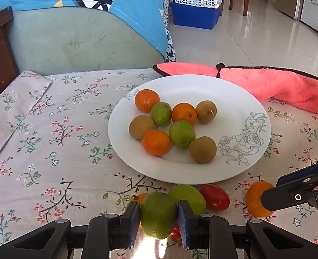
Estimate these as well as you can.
The distance from the camera to the green fruit at pixel (x=158, y=215) is 5.3 in.
The distance separating the red tomato at pixel (x=215, y=197) and the pink towel at pixel (x=297, y=90) is roughly 9.9 in.
The camera is separated from the red tomato at pixel (x=215, y=197) by 7.7 in.
Looking through the camera, pixel (x=287, y=1) is about 96.7 in away.
From the white plate at pixel (x=239, y=135) to the floral cloth at pixel (x=8, y=135) it is 13.2 in.
Looking through the camera, the floral cloth at pixel (x=8, y=135) is about 11.8 in away.
The camera is separated from the pink towel at pixel (x=297, y=90) by 12.6 in.
